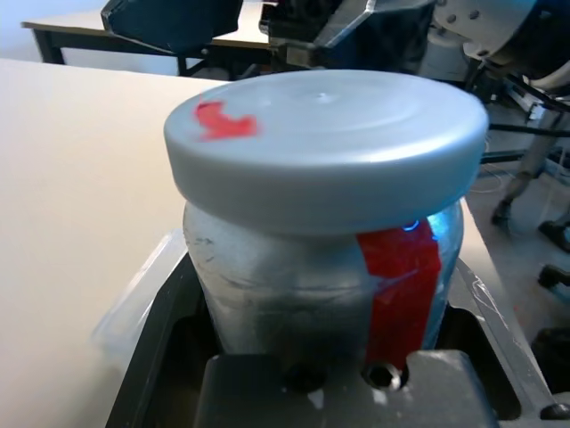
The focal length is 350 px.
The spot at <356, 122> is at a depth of 6 centimetres.
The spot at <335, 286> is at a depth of 6 centimetres.
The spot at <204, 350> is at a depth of 9 centimetres.
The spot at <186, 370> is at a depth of 8 centimetres.
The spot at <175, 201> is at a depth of 34 centimetres.
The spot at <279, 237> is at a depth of 6 centimetres.
